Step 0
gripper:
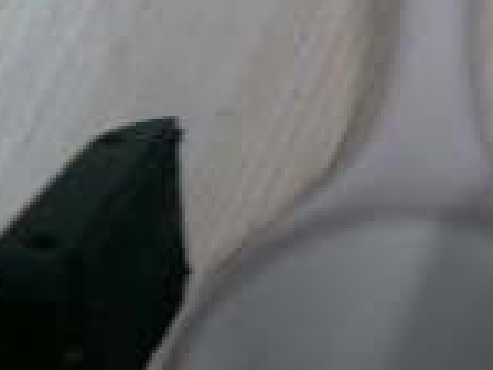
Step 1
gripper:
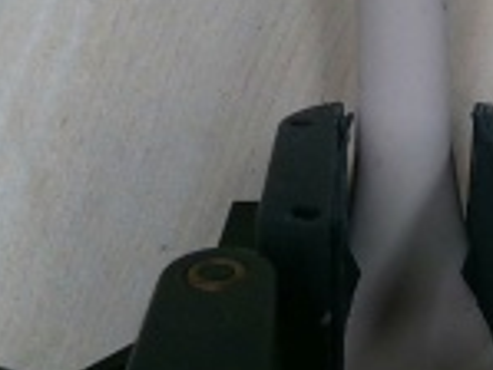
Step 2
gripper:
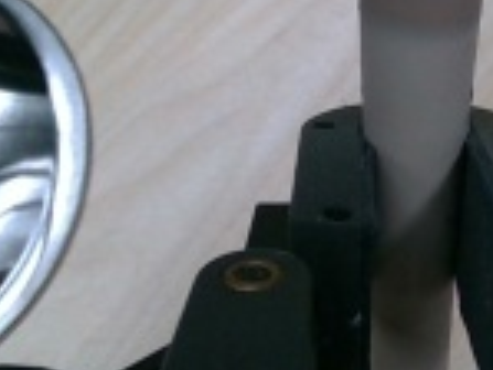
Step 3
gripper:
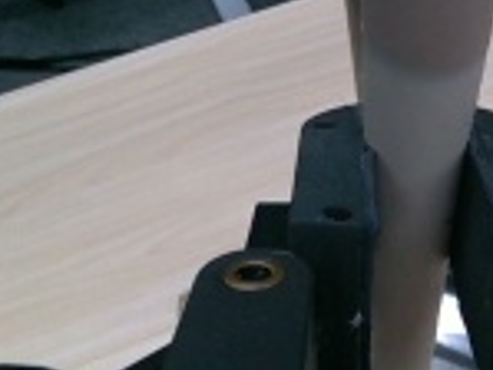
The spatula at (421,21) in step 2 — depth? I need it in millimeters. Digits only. 79
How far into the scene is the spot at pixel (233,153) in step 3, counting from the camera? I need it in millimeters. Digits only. 430
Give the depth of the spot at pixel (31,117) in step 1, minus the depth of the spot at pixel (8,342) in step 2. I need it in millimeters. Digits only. -102
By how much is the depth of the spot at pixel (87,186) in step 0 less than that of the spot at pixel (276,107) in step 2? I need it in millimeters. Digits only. 141
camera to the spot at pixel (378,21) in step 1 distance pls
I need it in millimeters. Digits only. 92
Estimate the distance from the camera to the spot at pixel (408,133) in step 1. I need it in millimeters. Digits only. 92
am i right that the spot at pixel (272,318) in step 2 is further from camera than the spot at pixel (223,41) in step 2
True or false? False
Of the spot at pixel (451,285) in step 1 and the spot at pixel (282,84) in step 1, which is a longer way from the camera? spot at pixel (282,84) in step 1
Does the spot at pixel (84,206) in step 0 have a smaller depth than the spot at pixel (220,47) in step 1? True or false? True
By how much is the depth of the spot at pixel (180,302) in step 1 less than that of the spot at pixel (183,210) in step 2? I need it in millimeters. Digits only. 153
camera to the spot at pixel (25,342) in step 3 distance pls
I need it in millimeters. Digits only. 368
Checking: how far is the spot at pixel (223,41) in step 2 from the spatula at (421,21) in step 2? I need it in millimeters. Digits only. 161
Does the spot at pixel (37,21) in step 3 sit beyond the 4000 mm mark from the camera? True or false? False
